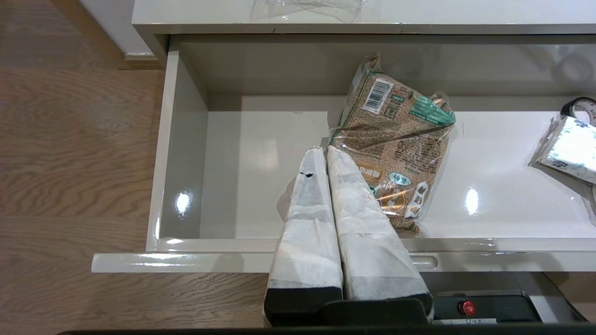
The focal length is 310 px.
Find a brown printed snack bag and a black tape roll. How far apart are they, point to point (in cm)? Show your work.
Brown printed snack bag: at (396, 123), depth ≈ 50.4 cm
Black tape roll: at (568, 110), depth ≈ 56.5 cm
Difference in the image plane ≈ 34.4 cm
Depth difference = 56.5 − 50.4 = 6.1 cm
Distance = √(difference in the image plane² + depth difference²) = √(34.4² + 6.1²) = 34.9 cm
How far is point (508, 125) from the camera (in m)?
0.569
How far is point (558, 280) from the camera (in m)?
0.853
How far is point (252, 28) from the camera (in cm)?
38.1
